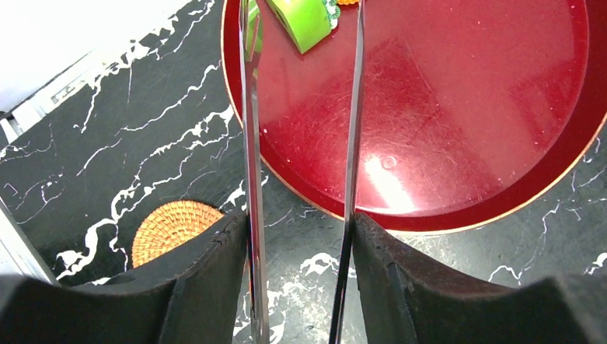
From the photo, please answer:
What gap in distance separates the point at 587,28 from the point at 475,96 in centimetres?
9.7

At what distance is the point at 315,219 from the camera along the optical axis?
0.937 feet

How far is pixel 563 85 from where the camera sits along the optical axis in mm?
266

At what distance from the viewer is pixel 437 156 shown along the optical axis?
0.28m

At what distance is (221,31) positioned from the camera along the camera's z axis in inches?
10.30

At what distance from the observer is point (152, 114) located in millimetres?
294

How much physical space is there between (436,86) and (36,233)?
37.5cm

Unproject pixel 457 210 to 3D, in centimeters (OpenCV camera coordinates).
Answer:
(12.5, 3.1, 27.2)

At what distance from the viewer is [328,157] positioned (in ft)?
0.92

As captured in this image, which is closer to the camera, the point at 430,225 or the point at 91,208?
the point at 430,225

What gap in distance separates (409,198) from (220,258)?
206 mm

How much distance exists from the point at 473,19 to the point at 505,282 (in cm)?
21.8

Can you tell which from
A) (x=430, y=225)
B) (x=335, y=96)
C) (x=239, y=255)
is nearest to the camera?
(x=239, y=255)

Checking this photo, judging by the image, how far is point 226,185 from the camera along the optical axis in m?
0.29

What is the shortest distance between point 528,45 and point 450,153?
106 millimetres

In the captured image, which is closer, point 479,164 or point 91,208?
point 479,164

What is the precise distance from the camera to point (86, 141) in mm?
298

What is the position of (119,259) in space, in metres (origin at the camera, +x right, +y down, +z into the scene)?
(-0.165, 0.078, 0.297)

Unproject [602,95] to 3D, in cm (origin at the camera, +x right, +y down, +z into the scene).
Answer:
(22.3, -5.7, 24.9)

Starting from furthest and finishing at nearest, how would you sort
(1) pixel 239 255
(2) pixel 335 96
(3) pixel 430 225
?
1. (2) pixel 335 96
2. (3) pixel 430 225
3. (1) pixel 239 255

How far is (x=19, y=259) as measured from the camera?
30.7 cm

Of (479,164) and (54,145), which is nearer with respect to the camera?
(479,164)

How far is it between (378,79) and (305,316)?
0.21 meters
